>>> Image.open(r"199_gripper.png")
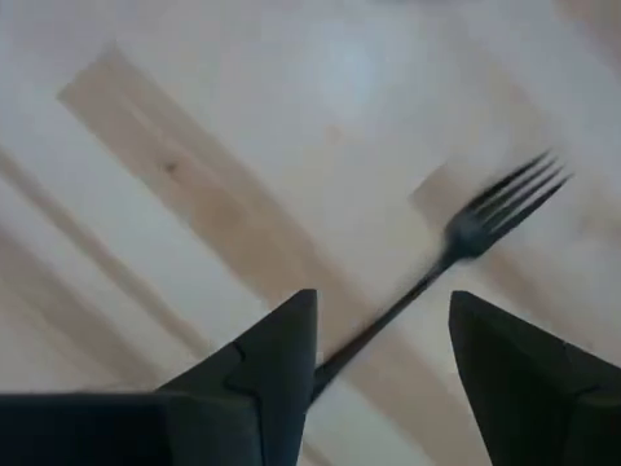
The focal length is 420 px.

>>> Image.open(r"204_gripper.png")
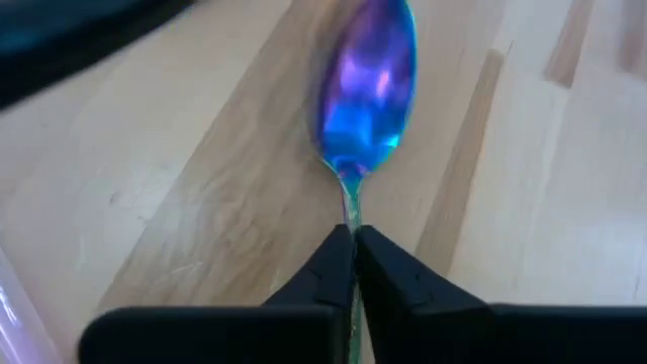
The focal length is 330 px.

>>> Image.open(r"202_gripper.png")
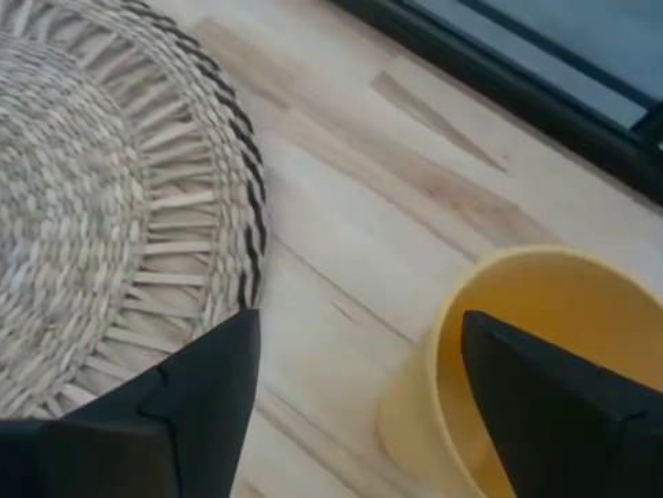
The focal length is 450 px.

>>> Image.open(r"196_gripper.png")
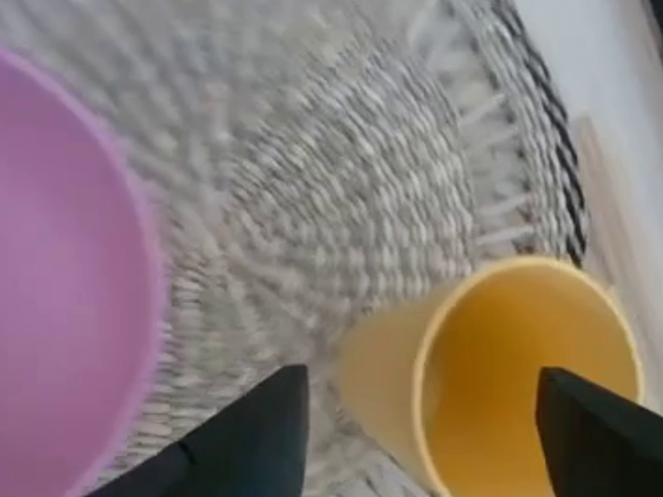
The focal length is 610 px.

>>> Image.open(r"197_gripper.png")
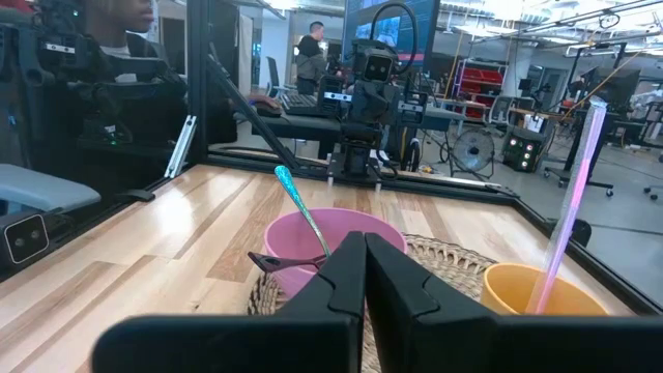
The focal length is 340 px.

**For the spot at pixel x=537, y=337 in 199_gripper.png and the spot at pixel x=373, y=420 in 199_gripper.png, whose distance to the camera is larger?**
spot at pixel x=373, y=420 in 199_gripper.png

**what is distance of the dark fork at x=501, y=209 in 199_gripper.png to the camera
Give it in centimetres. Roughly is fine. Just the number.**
22

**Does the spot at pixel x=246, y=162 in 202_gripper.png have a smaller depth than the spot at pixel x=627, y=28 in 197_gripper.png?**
Yes

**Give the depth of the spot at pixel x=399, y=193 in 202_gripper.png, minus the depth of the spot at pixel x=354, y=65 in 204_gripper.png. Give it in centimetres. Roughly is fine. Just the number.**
13

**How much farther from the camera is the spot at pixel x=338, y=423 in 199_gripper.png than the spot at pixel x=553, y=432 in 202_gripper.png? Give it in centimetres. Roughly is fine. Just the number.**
15

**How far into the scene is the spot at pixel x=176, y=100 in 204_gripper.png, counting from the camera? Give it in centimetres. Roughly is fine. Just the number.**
13

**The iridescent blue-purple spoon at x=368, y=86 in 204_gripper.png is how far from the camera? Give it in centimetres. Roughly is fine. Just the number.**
12

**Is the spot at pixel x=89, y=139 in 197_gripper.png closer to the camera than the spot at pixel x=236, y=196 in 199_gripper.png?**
No

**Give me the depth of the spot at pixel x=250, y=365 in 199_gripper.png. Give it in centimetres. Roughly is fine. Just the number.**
7

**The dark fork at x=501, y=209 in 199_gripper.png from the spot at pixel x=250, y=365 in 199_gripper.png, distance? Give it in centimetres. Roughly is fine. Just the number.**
19

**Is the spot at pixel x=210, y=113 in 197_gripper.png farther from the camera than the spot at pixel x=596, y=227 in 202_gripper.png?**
Yes

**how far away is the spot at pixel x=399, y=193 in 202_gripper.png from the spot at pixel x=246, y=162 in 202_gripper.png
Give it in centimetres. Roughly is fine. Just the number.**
9

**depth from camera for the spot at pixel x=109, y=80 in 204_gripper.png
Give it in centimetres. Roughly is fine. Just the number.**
12

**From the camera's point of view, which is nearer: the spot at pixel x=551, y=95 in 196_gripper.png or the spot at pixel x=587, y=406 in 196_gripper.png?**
spot at pixel x=587, y=406 in 196_gripper.png

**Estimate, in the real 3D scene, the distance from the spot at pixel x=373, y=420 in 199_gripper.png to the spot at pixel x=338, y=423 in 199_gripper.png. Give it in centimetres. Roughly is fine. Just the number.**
2

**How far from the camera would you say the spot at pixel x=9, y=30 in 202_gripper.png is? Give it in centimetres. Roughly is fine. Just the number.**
26

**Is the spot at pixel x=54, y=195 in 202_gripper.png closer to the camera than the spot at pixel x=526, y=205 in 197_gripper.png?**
Yes

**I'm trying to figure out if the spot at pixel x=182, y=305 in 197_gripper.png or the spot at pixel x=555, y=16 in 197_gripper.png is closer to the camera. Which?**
spot at pixel x=182, y=305 in 197_gripper.png

